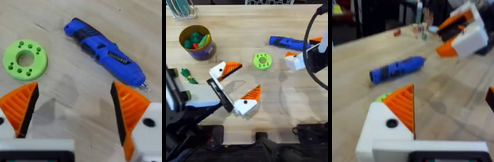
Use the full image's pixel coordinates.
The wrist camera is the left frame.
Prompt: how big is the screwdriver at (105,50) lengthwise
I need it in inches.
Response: 9.3 in.

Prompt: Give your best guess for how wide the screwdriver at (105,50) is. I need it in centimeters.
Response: 5.1 cm.

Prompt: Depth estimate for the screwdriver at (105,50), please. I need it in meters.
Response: 0.342 m.

